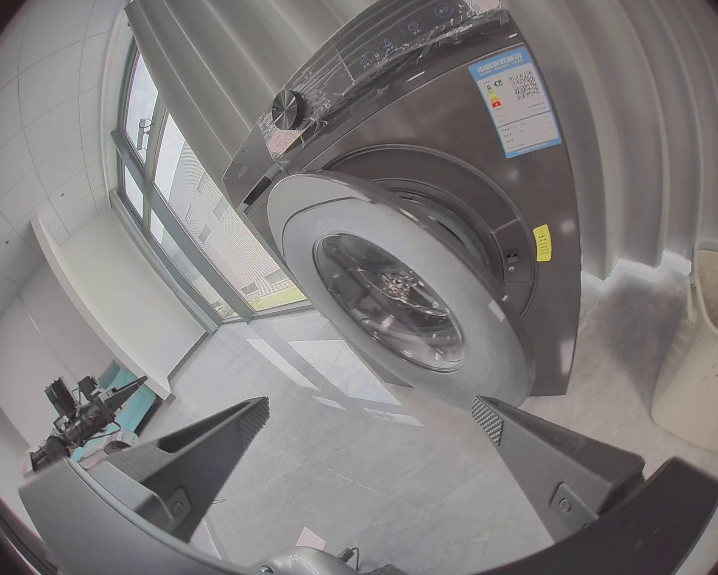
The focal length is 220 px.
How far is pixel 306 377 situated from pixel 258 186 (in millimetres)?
970

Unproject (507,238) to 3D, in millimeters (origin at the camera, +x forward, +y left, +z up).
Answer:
(260, -202, 67)

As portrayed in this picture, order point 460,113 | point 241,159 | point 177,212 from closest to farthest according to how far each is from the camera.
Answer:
point 460,113
point 241,159
point 177,212

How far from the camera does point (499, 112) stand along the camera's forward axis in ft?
0.545

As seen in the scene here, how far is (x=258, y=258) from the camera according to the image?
1.781m

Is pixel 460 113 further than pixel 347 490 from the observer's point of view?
No

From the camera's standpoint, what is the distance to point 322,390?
0.953m

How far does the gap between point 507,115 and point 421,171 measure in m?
0.122

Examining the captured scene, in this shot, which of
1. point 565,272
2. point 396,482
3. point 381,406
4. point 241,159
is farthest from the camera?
point 381,406

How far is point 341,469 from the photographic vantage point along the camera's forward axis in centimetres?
59.6

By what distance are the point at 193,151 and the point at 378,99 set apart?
122.2 centimetres

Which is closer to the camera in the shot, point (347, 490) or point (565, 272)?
point (565, 272)

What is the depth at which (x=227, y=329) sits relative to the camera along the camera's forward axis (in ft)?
9.629

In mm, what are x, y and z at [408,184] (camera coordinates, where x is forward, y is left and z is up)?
(280, -66, 141)

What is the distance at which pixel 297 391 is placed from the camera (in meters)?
1.043

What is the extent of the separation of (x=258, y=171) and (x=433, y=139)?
310 millimetres

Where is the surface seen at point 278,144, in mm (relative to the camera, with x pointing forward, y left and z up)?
(305, 131, 228)

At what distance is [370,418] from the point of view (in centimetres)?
71.0

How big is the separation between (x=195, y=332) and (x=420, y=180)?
160.54 inches

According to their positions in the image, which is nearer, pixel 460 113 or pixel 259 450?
pixel 460 113

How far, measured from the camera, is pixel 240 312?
2415mm

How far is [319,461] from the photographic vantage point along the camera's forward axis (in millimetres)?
659

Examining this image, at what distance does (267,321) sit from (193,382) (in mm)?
1237
